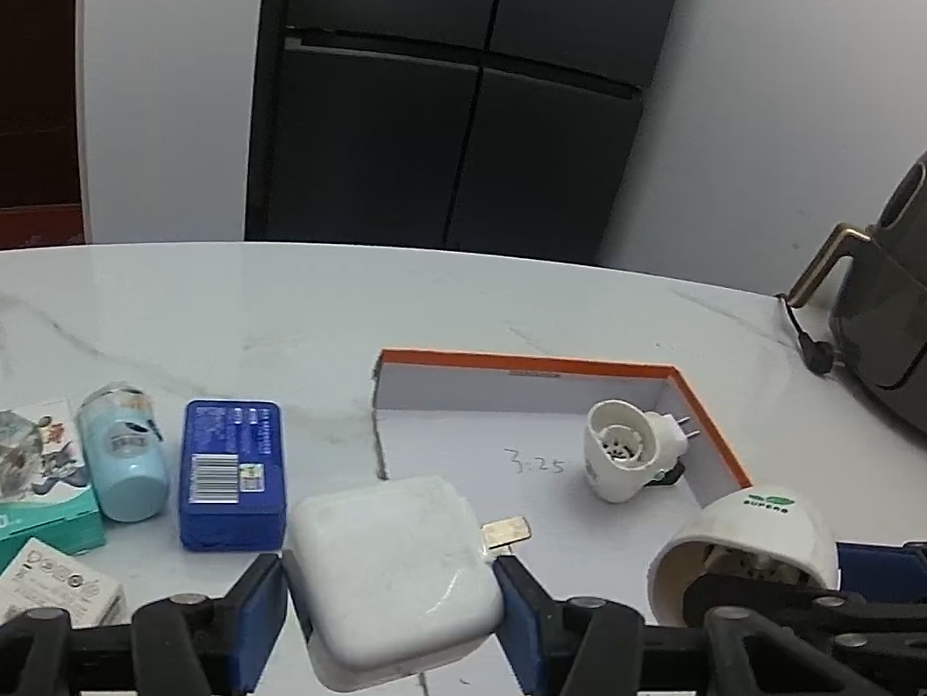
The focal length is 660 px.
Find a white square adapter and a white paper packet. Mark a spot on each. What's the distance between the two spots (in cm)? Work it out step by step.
White square adapter: at (391, 576), depth ~ 12.7 cm
White paper packet: at (53, 591), depth ~ 27.7 cm
Difference across the image ~ 16.8 cm
Depth difference = 27.7 - 12.7 = 15.0 cm
Straight-line distance = sqrt(difference across the image**2 + depth difference**2) = sqrt(16.8**2 + 15.0**2) = 22.5 cm
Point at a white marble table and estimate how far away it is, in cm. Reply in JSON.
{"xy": [215, 312], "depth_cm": 50.8}
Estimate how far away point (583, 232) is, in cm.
151.0
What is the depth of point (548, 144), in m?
1.333
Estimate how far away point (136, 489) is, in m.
0.329
